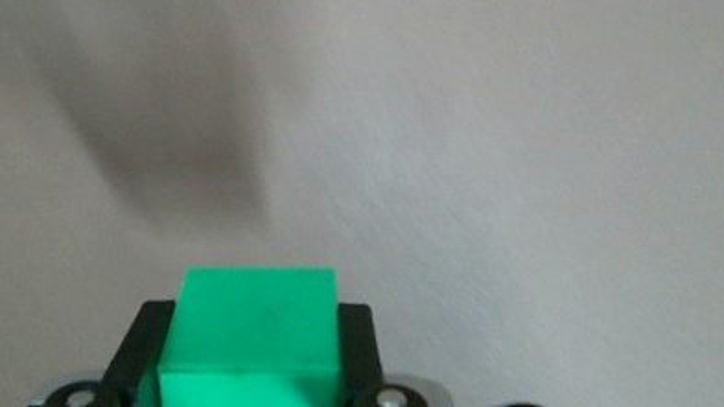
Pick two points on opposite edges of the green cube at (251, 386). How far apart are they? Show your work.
True span ≈ 3.2 cm
Edge pixels: (161, 386), (341, 386)
Apparent span = 341 - 161 = 180 px
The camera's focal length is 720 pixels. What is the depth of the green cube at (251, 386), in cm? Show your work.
Distance = focal length · true span / apparent span = 720 · 3.2 / 180 = 12.8 cm
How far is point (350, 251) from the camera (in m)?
0.221
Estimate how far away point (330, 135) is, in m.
0.210
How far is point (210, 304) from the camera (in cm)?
14.5
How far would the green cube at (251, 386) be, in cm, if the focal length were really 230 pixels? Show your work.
Distance = focal length · true span / apparent span = 230 · 3.2 / 180 = 4.1 cm
